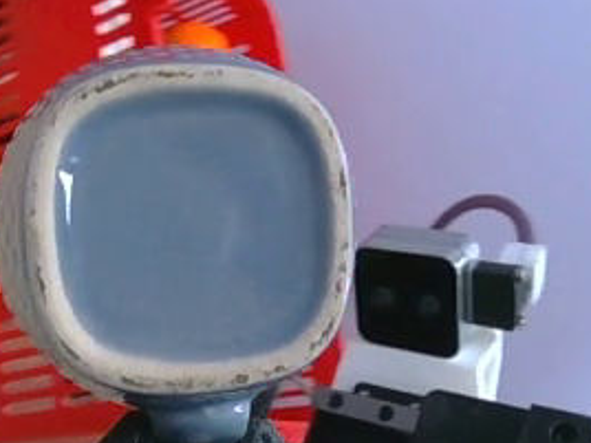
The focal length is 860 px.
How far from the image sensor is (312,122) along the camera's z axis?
11.0 cm

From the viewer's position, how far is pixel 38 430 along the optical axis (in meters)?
0.56

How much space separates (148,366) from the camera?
0.11m

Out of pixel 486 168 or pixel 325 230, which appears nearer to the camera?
pixel 325 230

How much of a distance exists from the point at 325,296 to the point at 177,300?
0.063 feet

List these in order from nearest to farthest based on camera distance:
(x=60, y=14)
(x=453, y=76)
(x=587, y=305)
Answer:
1. (x=60, y=14)
2. (x=587, y=305)
3. (x=453, y=76)

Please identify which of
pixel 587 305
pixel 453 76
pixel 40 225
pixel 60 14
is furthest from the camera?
pixel 453 76

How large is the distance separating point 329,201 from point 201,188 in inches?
0.65

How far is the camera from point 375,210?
2.971 ft

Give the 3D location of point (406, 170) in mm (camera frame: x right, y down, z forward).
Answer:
(114, -51, 903)

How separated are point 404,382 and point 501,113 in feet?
1.99

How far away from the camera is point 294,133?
0.11 meters

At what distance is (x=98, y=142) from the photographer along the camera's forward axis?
10.6cm

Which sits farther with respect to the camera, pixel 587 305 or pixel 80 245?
pixel 587 305

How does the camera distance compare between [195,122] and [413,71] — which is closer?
[195,122]

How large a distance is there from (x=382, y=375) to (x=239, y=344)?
8.81 inches

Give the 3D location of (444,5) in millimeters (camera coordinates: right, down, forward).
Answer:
(153, -222, 918)

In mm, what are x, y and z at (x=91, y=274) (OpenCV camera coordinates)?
(-25, 7, 106)

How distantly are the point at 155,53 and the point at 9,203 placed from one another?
26mm

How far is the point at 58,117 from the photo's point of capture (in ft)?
0.34

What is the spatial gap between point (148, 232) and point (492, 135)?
2.653ft

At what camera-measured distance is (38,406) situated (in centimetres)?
57.8

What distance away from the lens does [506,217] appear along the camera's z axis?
2.836ft
